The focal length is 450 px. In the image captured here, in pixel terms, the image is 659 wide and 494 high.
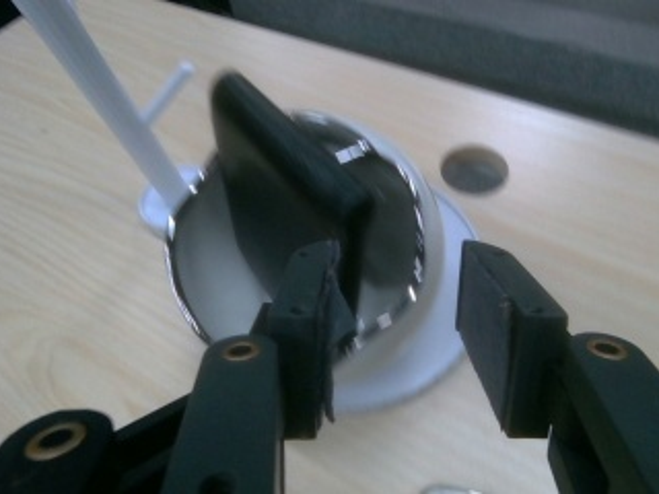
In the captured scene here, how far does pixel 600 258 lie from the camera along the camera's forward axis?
27.4 cm

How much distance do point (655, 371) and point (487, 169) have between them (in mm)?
281

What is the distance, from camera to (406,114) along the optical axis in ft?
1.182

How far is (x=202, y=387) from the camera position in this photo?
6.2 centimetres

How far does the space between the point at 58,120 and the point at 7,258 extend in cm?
14.5

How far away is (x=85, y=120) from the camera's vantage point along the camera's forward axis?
414 mm

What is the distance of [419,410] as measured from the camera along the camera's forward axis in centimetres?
24.6

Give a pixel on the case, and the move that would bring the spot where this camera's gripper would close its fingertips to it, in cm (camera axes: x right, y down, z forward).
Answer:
[281, 194], offset (-3.5, -2.7, 6.6)

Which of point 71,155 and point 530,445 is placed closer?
point 530,445

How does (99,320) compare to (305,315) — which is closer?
(305,315)

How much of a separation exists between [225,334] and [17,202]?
0.259m

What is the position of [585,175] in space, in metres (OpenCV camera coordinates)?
(0.183, -0.051, 0.307)

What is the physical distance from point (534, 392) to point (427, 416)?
18.5 cm

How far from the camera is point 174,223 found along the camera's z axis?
22.0 centimetres

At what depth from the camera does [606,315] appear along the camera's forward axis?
10.04 inches

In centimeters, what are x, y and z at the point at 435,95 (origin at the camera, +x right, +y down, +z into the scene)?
(8.9, -12.6, 36.7)

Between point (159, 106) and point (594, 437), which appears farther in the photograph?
point (159, 106)

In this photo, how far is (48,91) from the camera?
1.459 feet
